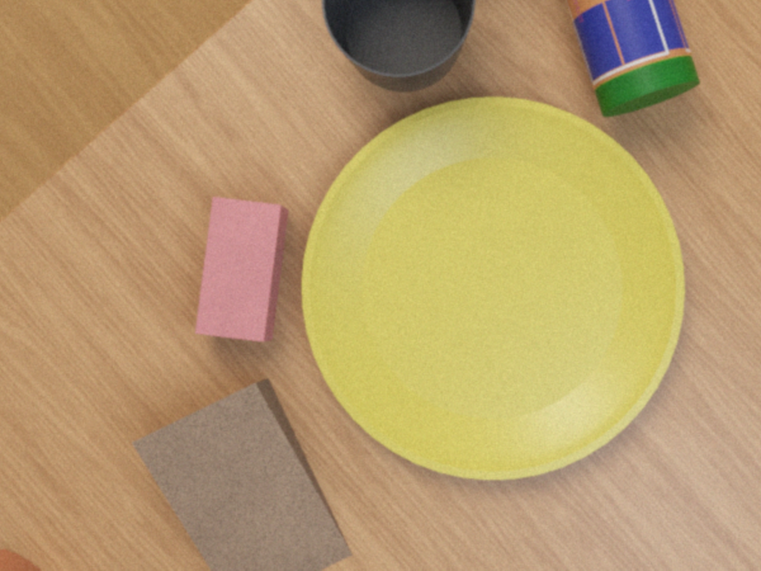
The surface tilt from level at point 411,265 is 0°.
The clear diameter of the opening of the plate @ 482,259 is 21.6 centimeters.
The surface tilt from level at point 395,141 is 29°.
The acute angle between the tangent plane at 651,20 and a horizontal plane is 14°.
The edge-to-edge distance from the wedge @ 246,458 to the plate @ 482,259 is 3.2 centimeters.
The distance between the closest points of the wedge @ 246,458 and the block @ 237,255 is 2.3 centimeters.
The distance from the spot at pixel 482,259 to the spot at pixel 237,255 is 14.5 centimeters.
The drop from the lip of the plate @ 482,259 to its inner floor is 1.4 centimeters.
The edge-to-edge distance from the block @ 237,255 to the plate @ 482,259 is 1.5 centimeters.
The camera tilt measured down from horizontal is 86°.
